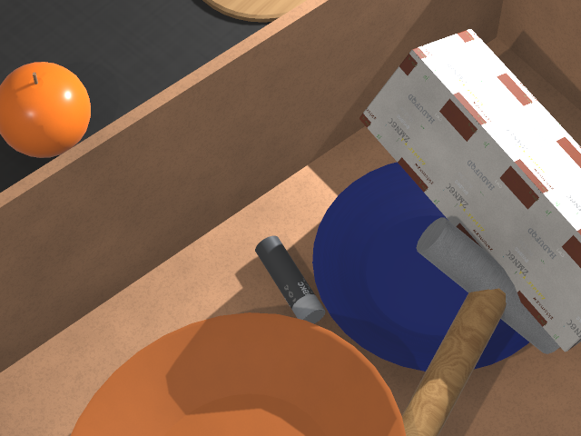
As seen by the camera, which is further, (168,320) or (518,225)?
(168,320)

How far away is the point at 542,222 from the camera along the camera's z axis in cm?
93.5

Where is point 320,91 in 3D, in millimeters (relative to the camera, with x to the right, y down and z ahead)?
(20, -85, 1031)

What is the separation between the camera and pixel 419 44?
42.55 inches

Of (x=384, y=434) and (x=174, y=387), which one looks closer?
(x=384, y=434)

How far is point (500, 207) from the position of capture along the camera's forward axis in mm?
951

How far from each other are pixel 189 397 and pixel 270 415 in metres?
0.055

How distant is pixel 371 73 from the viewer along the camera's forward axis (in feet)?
3.483

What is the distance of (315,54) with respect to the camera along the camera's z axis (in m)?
0.993

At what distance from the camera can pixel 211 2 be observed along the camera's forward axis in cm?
116.8

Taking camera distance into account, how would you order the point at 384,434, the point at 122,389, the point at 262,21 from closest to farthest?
the point at 384,434
the point at 122,389
the point at 262,21

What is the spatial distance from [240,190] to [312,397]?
0.173m

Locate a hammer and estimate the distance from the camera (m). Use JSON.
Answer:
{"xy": [467, 325], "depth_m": 0.946}

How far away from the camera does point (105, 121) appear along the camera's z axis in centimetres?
111.6

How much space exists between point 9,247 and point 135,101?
246 millimetres

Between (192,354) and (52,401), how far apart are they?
0.324ft

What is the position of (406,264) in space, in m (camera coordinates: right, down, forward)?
(0.078, 0.032, 1.044)

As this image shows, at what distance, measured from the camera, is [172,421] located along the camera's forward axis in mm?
965
